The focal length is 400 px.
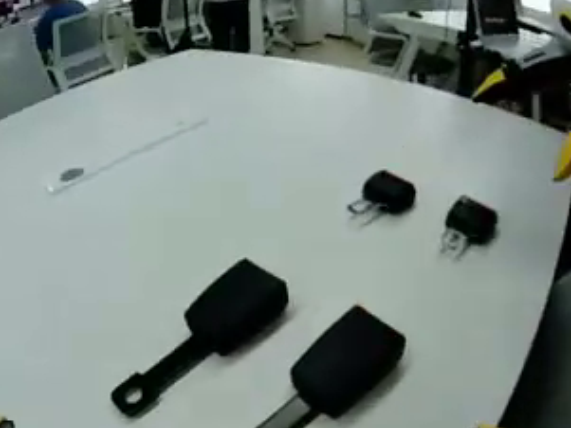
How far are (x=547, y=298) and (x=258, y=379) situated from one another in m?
0.28

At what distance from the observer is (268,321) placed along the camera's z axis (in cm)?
30.6

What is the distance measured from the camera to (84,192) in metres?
0.49

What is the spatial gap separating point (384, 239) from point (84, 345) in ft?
0.98

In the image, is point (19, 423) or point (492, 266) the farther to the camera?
point (492, 266)

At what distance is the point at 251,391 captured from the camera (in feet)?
0.86

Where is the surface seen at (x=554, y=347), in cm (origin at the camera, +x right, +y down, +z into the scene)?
(24.4, 11.3, 28.5)

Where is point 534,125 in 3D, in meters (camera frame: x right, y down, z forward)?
(0.501, -0.179, 0.680)

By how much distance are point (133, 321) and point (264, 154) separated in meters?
0.31

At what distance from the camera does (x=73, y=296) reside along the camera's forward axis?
13.12 inches

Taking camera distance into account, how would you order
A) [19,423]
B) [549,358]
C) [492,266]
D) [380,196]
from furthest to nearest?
[380,196], [492,266], [549,358], [19,423]

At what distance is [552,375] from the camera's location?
0.26m

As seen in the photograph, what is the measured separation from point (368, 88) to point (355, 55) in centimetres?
351.4

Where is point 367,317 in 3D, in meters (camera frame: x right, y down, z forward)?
(0.060, 0.073, 0.278)

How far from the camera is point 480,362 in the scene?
0.903ft

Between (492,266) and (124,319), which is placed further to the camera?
(492,266)

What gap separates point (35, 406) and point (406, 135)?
602 millimetres

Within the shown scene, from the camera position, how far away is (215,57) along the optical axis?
107.8cm

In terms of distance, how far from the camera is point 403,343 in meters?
0.26

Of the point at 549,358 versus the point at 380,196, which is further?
the point at 380,196

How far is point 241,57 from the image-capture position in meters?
1.06

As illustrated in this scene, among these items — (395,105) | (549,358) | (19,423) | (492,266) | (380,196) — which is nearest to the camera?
(19,423)

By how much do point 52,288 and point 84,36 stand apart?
2.32m
